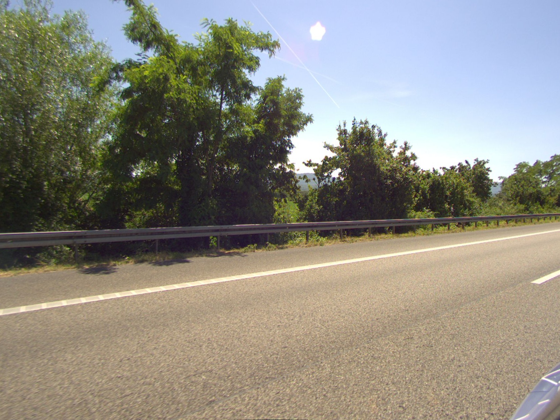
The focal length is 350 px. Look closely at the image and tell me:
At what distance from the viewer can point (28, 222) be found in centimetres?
1041

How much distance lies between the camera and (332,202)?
20041 mm

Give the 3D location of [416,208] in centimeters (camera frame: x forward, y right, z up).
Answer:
(2581, 1007, 10)

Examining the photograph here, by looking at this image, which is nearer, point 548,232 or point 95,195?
point 95,195

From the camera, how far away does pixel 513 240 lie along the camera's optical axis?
14.7 m

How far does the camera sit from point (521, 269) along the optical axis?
813 centimetres

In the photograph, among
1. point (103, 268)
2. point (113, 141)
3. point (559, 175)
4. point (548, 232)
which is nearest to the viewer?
point (103, 268)

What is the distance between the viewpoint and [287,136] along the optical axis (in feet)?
57.6

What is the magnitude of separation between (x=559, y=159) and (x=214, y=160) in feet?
221

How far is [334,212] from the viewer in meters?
18.3

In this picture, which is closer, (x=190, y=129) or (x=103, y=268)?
(x=103, y=268)

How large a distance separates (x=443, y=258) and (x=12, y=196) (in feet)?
41.3

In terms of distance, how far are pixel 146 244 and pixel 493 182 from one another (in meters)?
39.2

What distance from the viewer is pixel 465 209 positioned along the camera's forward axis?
93.2 feet

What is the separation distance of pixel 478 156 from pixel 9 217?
4317 cm

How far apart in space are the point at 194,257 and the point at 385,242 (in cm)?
762

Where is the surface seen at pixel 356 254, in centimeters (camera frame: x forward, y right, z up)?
(1022, 222, -125)

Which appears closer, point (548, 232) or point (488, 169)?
point (548, 232)

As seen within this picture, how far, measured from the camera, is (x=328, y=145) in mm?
21120

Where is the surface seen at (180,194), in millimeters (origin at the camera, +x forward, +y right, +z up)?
(13411, -3869, 563)

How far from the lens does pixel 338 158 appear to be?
18.4 metres

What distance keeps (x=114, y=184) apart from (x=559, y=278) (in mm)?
14274

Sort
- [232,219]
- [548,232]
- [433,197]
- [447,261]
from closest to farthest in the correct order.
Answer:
[447,261]
[232,219]
[548,232]
[433,197]
